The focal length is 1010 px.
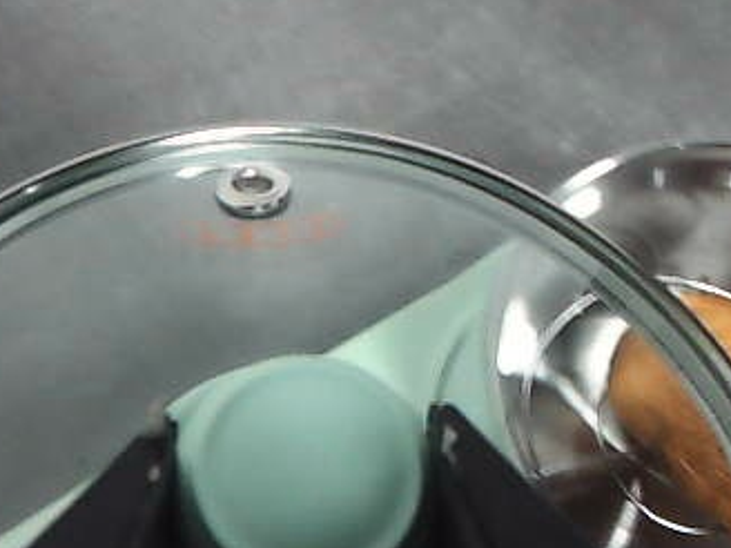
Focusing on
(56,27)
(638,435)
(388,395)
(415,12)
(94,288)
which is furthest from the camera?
(415,12)

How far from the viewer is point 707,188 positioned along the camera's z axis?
1.071ft

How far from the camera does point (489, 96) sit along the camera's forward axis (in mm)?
494

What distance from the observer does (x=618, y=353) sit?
1.046 feet

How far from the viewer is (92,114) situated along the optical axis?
46.2 cm

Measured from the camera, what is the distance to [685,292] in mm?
337

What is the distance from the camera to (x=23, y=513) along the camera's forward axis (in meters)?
0.158

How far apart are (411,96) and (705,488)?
24.8cm

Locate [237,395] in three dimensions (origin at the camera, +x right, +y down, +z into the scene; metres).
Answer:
(-0.014, 0.014, 0.113)

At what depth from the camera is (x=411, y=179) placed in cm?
18.4

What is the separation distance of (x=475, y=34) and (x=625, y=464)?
26.0 centimetres

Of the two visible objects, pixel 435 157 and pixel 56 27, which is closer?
pixel 435 157

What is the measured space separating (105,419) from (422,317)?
0.189 feet

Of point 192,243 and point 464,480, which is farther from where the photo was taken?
point 192,243

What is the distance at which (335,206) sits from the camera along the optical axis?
0.184 metres

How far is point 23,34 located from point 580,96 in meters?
0.274

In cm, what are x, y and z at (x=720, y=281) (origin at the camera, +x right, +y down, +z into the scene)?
(11.6, 0.2, 34.1)

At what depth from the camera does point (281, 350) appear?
0.179 metres

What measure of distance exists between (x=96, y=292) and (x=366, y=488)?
8.1cm

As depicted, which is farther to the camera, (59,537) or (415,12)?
(415,12)

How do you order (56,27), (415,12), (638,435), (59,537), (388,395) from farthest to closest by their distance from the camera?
(415,12) > (56,27) > (638,435) > (388,395) > (59,537)

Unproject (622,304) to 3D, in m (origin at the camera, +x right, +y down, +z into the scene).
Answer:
(0.044, 0.005, 0.179)
